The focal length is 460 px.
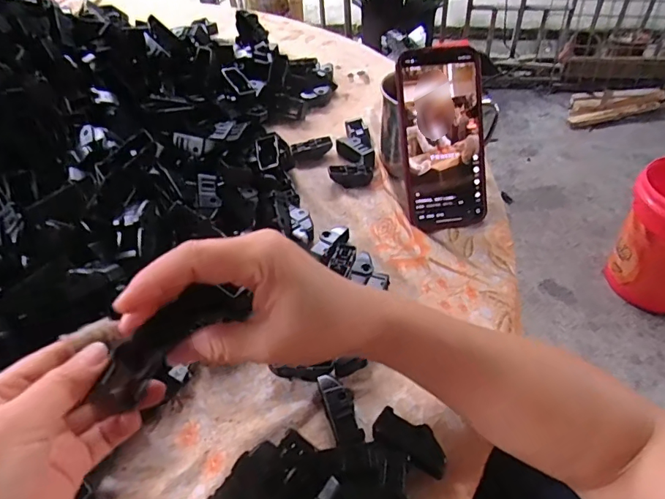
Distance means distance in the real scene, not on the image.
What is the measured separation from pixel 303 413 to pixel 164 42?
43.0cm

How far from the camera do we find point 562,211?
1.301 meters

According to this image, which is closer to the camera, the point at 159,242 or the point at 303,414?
the point at 303,414

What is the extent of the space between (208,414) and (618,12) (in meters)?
1.448

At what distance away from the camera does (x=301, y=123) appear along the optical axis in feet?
1.828

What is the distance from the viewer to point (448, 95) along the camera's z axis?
39.2cm

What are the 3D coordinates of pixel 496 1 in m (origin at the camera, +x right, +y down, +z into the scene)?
(0.537, -0.811, 1.467)

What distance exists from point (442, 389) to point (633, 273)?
103.2 cm

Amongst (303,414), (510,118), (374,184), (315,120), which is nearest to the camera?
(303,414)

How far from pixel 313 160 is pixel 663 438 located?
38.8 centimetres

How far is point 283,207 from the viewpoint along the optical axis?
41.6 centimetres

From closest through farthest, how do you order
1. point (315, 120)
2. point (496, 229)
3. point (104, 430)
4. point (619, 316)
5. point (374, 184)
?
point (104, 430) < point (496, 229) < point (374, 184) < point (315, 120) < point (619, 316)

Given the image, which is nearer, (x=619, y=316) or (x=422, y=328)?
(x=422, y=328)

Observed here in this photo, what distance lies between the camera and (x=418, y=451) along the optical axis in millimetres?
277

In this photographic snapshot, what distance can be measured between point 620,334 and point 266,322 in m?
1.181

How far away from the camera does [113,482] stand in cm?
29.3

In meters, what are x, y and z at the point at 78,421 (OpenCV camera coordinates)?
(-0.134, 0.092, 0.257)

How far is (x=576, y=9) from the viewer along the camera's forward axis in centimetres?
128.6

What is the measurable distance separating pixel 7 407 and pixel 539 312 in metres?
1.168

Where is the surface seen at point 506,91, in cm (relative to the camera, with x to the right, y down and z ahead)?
(59.7, -54.0, 153.1)

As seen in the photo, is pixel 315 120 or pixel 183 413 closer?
pixel 183 413

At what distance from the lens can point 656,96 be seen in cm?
117.3

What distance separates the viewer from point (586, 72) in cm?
134.3
